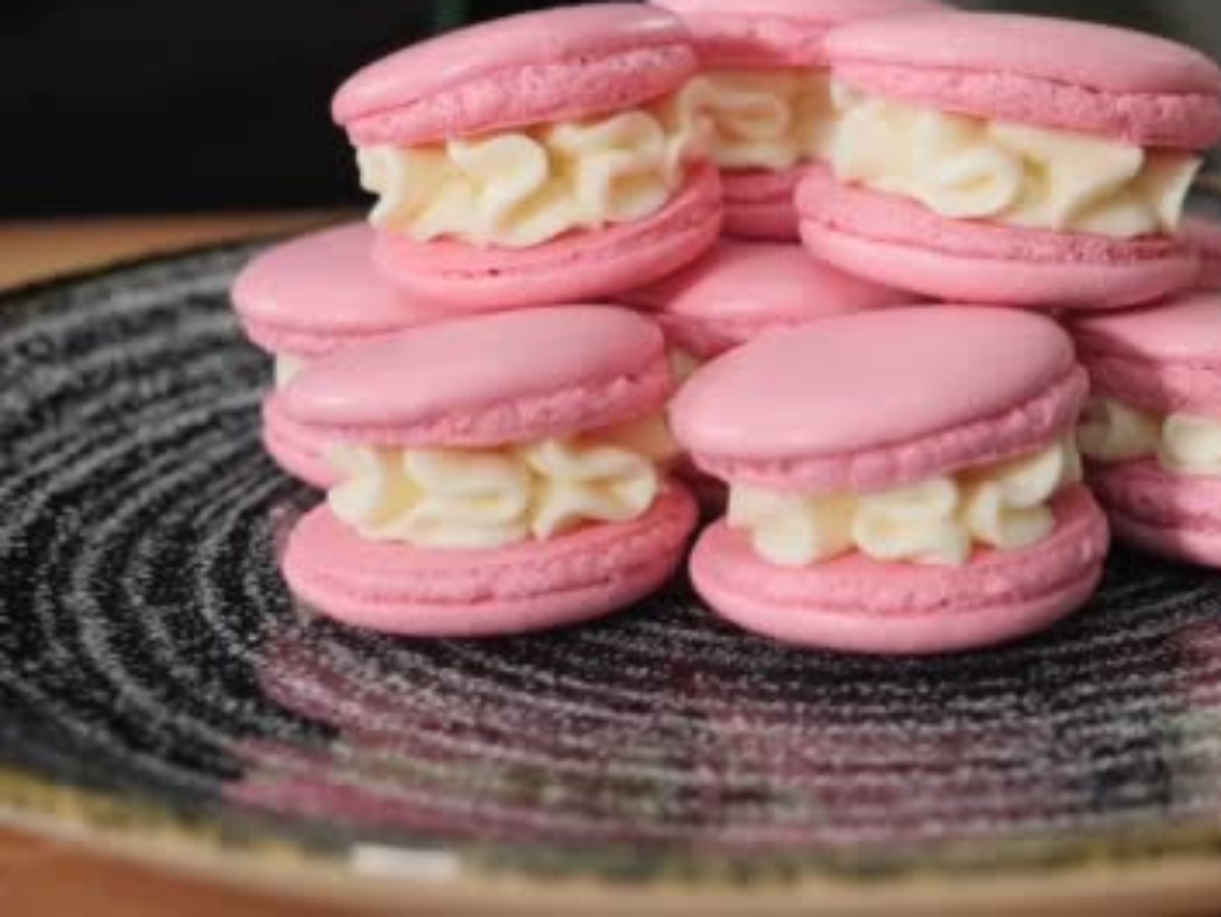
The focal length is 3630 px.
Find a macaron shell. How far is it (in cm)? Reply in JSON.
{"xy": [907, 589], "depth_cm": 40.8}
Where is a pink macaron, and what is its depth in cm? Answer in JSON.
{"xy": [897, 479], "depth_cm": 40.1}
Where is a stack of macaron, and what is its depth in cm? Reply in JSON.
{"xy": [807, 330], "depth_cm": 42.2}
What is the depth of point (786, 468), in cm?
40.0
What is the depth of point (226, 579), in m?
0.431
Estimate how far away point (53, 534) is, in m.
0.440
